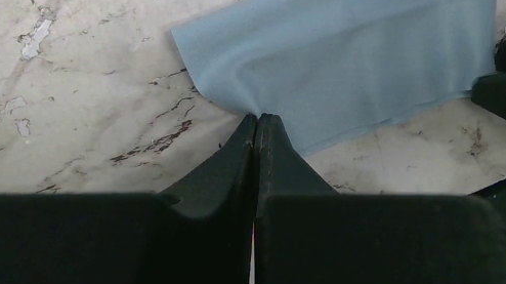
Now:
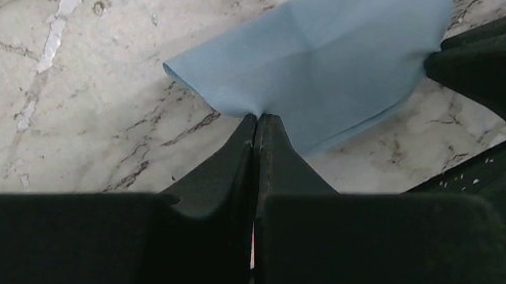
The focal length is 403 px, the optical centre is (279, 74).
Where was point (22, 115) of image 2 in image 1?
[30, 37]
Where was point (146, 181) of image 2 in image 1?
[186, 147]
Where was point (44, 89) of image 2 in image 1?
[65, 6]
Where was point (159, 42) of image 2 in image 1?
out of view
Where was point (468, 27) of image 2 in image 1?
out of view
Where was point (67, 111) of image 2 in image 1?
[93, 40]
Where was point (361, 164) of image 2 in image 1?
[438, 153]
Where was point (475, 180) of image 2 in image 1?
out of view
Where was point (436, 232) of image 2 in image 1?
on the gripper
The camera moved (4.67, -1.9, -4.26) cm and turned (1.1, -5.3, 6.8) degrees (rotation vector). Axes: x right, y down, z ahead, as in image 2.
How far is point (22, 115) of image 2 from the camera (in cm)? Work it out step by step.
Match in image 1: (30, 37)
Lens distortion: small
Without the rotation = (30, 37) rotated by (-1.1, 5.3, -6.8) degrees = (77, 73)
Parallax in x = 77 - 22 = 55 px
Pixels from centre = 77 - 279 = -202 px
Depth = (focal length * move right - pixels from centre * move ahead) / parallax = (403 * 4.67 - (-202) * (-4.26)) / 55 = (1882.01 - 860.52) / 55 = 1021.49 / 55 = 18.6 cm
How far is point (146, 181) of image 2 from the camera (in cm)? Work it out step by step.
Match in image 1: (186, 147)
Lens distortion: small
Without the rotation = (186, 147) rotated by (-1.1, 5.3, -6.8) degrees = (234, 162)
Parallax in x = 234 - 146 = 88 px
Pixels from centre = 234 - 279 = -45 px
Depth = (focal length * move right - pixels from centre * move ahead) / parallax = (403 * 4.67 - (-45) * (-4.26)) / 88 = (1882.01 - 191.7) / 88 = 1690.31 / 88 = 19.2 cm
